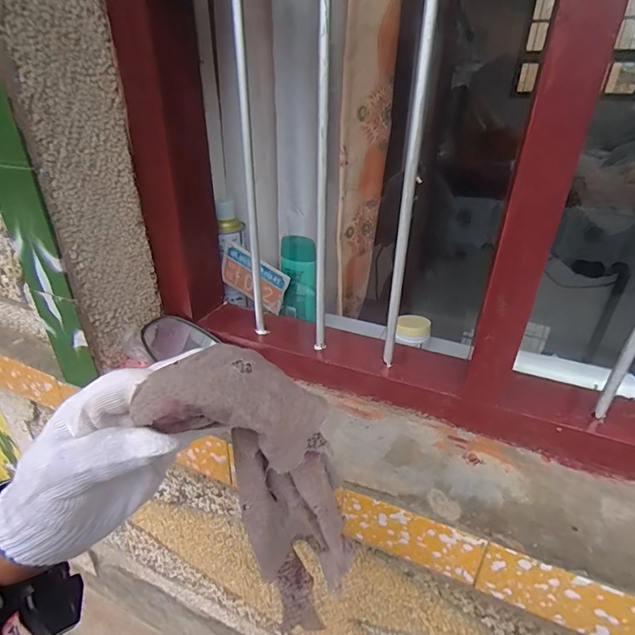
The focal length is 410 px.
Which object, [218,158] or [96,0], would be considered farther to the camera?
[218,158]

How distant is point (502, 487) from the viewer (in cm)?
45.1

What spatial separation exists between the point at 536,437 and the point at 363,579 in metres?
0.341

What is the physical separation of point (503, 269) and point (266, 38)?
487 millimetres

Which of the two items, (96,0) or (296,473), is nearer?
(296,473)

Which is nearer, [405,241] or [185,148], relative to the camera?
[405,241]

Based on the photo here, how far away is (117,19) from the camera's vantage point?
47.9 centimetres

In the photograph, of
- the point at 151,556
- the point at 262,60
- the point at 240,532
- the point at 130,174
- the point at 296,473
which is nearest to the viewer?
the point at 296,473

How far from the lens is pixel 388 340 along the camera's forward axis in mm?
545

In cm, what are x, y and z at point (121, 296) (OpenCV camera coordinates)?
(-27.4, -2.9, 57.8)

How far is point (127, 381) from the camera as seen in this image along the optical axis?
245mm

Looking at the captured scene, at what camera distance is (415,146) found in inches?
16.58

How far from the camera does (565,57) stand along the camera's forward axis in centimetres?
32.1

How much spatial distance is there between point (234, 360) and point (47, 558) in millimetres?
164

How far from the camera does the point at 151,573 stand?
1007mm

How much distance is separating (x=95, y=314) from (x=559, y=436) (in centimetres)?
59.0

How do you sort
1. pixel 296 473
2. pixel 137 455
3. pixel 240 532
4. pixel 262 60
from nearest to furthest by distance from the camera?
pixel 137 455, pixel 296 473, pixel 262 60, pixel 240 532

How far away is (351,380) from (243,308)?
0.828ft

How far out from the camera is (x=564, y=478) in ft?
1.516

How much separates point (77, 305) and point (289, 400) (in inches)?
15.16

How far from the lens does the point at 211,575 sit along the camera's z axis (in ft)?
2.785

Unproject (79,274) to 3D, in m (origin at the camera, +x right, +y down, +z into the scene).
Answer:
(-0.293, -0.054, 0.509)

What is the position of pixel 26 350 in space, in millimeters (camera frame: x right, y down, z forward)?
(-488, 55, 691)
